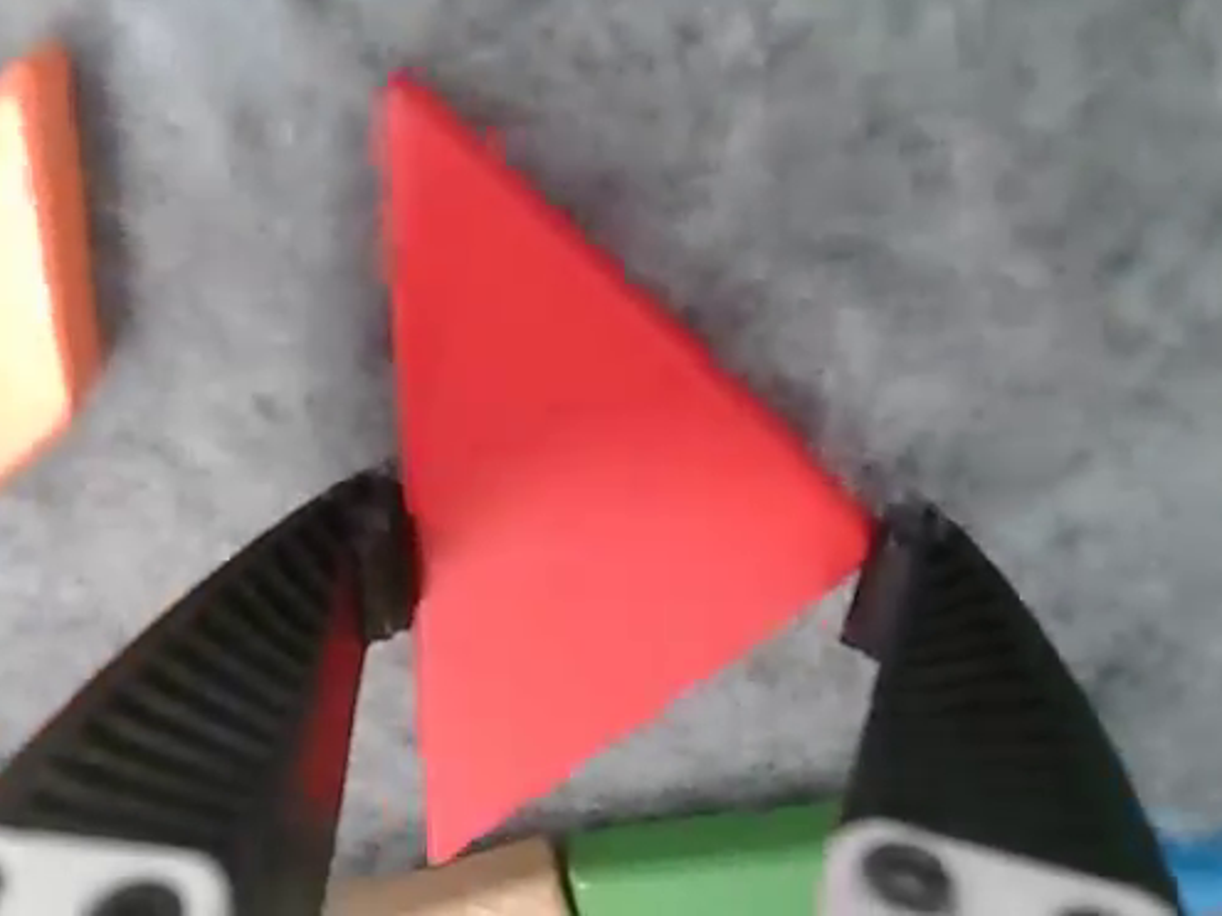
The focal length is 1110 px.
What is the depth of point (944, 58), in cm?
9.6
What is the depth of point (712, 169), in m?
0.102
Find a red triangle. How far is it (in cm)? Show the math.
Position in the image: (623, 519)
Edge pixels: (404, 470), (798, 443)
Size in the image = √((798 − 404)² + (470 − 443)²) = 395 px
Actual size ≈ 4.0 cm
Distance from the camera = focal length × actual size ÷ size in the image = 1110 × 4.0 ÷ 395 = 11.2 cm
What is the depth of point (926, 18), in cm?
9.4
